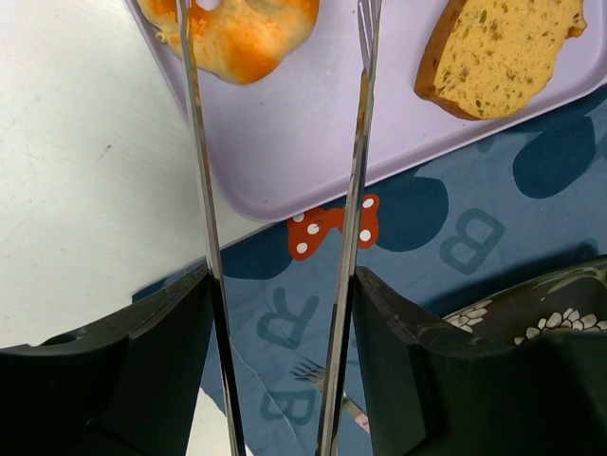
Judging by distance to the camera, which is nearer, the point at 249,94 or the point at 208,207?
the point at 249,94

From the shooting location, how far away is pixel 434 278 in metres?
0.332

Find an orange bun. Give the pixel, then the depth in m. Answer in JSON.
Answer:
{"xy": [242, 33], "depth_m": 0.214}

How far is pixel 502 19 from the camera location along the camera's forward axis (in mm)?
233

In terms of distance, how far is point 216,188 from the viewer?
0.276 meters

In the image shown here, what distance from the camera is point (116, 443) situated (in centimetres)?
7.3

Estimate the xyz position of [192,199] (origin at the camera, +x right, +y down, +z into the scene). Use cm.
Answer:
(-7.8, -2.4, 27.9)

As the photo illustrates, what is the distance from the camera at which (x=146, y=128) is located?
256 millimetres

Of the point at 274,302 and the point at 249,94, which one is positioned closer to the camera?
the point at 249,94

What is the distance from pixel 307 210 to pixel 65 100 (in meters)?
0.182

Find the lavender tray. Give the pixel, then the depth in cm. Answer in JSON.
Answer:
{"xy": [285, 142], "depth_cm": 27.0}

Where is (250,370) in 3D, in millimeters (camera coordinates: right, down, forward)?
(-42, 129, 344)

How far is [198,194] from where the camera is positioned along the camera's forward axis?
0.909 ft

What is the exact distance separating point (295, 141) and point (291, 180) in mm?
30

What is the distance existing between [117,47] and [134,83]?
0.073 feet

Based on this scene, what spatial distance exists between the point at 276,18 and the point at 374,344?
18.9 centimetres

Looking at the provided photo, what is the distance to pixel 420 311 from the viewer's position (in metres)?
0.096

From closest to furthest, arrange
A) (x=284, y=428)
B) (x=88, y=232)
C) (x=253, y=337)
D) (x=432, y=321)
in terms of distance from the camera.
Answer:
(x=432, y=321)
(x=88, y=232)
(x=253, y=337)
(x=284, y=428)

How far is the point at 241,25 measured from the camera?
0.212m
